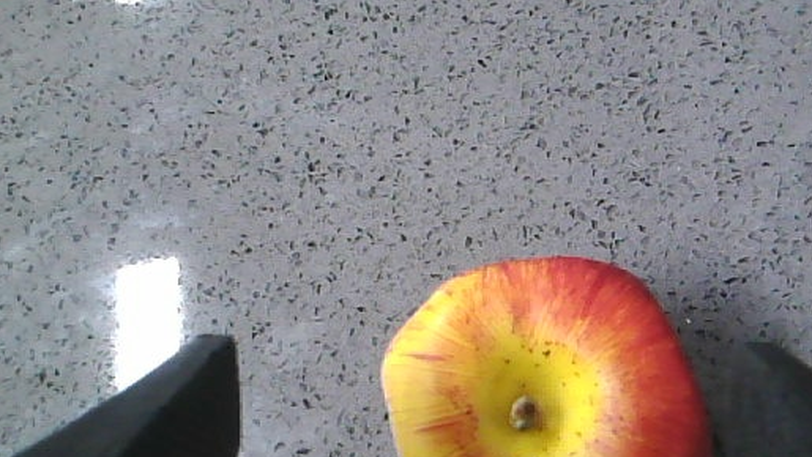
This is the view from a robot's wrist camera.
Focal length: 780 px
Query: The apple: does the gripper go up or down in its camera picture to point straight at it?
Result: down
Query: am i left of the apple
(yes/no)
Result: yes
